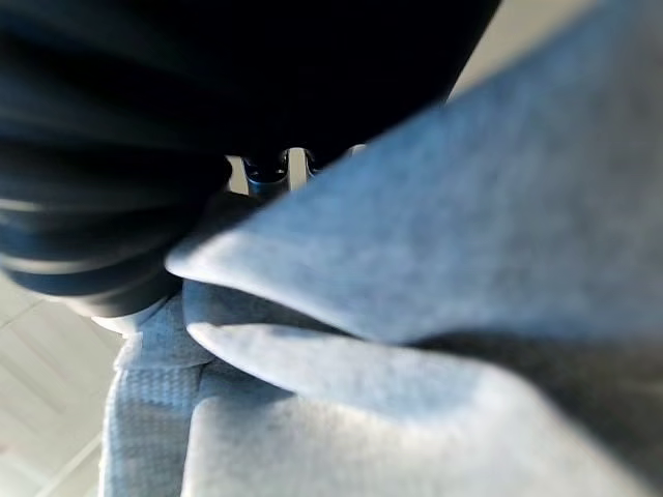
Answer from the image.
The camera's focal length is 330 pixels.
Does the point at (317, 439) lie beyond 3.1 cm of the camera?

yes

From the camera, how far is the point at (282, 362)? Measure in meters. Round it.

I'd say 0.06 m.

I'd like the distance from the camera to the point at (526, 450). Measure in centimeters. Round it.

I'd say 5 cm.

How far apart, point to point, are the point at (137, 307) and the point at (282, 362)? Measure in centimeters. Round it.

~4 cm

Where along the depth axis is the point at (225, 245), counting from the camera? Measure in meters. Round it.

Roughly 0.06 m from the viewpoint.

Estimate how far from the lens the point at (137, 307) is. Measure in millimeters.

79 mm.

